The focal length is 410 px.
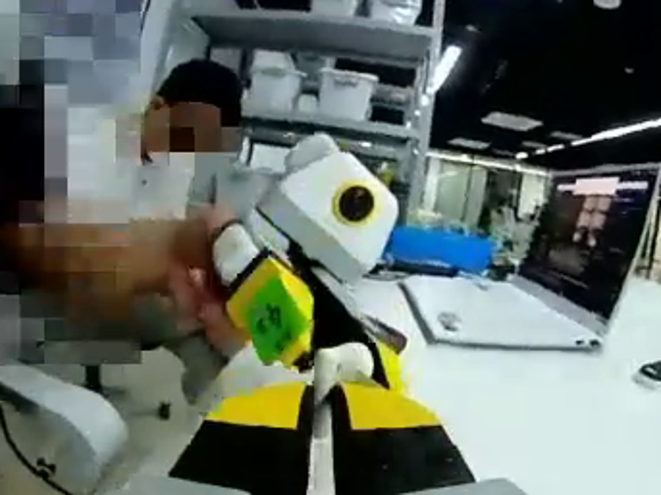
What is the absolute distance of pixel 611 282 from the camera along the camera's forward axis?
0.459 metres

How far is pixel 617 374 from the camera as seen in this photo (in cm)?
36.8

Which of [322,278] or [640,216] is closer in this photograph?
[322,278]

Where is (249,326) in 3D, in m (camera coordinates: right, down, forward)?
(-0.027, 0.027, 0.132)

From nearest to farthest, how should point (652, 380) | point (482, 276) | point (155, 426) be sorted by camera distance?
point (155, 426) → point (652, 380) → point (482, 276)

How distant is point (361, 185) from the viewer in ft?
0.770

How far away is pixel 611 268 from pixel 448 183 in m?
5.266

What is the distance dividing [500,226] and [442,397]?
5.440 meters

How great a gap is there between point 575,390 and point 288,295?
1.173 feet

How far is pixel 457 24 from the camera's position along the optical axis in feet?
10.659

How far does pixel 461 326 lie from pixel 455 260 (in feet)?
1.743

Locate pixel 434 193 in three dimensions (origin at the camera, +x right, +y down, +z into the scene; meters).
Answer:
(1.472, -0.742, 5.581)

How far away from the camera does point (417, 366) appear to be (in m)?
0.387

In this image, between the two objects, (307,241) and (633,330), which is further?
(633,330)

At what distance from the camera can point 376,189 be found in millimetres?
239

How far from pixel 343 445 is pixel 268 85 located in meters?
2.202

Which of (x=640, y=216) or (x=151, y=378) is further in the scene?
(x=640, y=216)

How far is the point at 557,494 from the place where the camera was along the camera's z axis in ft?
0.626

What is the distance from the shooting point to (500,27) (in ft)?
10.097

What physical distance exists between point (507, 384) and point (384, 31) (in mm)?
2019

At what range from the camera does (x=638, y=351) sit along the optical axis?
438mm

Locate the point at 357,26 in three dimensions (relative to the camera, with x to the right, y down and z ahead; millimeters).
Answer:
(147, -1177, 1935)

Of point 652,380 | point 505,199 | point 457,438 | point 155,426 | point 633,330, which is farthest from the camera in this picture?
point 505,199
